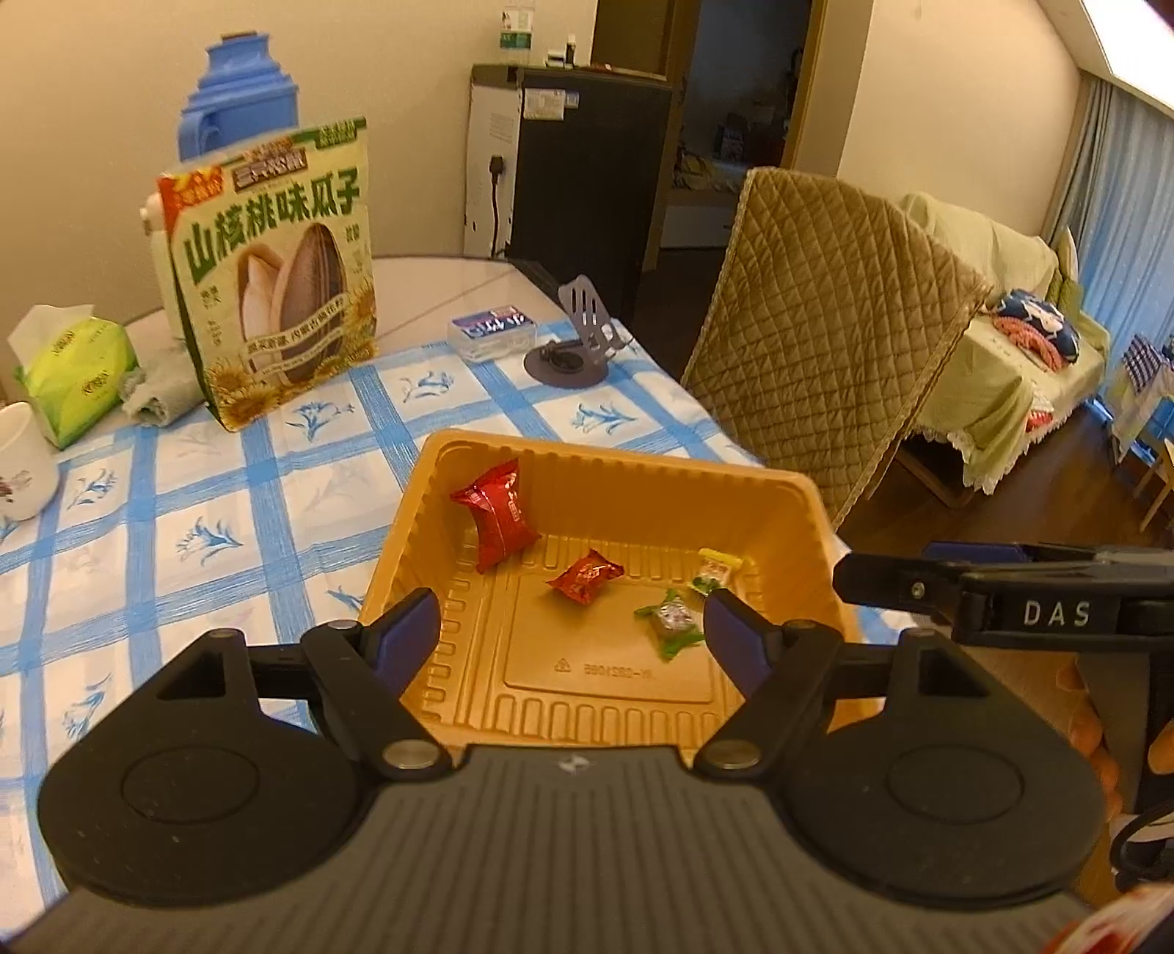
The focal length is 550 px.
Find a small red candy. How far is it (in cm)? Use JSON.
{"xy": [503, 531], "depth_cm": 35.2}
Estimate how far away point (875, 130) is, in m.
1.451
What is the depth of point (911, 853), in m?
0.037
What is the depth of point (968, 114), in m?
1.491
